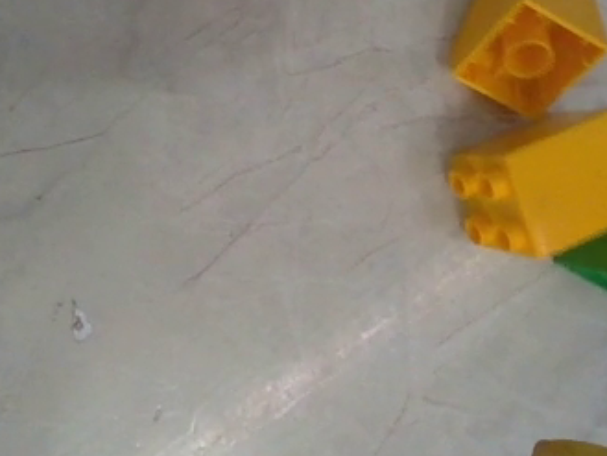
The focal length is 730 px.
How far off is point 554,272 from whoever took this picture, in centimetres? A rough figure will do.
Roughly 25 cm.
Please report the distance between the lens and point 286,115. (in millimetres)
Roughly 215 mm.
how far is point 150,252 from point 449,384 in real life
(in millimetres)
Roughly 106 mm.
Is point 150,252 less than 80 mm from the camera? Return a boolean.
False
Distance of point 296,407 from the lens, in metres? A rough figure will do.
Roughly 0.23 m.
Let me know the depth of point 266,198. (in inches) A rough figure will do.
Roughly 9 in.
